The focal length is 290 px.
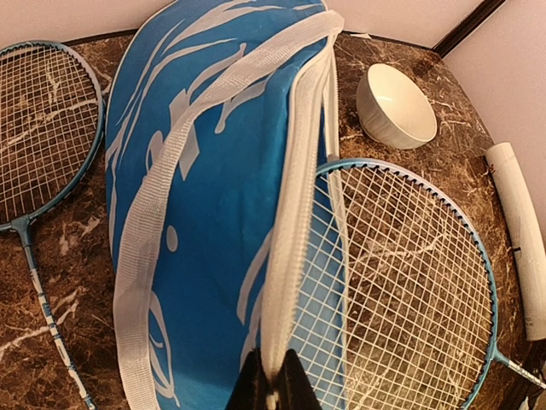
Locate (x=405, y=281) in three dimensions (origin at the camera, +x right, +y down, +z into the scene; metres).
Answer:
(0.162, 0.087, 0.305)

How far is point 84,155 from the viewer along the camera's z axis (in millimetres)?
228

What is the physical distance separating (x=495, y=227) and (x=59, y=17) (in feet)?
2.44

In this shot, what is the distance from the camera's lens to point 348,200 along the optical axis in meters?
0.31

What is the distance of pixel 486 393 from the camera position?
29.7 cm

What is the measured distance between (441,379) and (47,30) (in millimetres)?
650

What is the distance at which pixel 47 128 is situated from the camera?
221mm

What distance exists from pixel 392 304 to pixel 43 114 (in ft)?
1.36

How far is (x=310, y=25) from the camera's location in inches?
4.95

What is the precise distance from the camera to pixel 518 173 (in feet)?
1.38

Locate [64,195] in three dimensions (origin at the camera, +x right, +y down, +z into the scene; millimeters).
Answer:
(-168, -9, 204)

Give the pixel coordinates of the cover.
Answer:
(206, 196)

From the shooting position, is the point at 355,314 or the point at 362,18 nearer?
the point at 355,314

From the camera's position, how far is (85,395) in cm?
16.3

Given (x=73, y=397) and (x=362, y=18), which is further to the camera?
(x=362, y=18)

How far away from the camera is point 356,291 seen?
0.909ft

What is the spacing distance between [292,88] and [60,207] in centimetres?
21.9

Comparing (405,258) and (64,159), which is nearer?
(64,159)
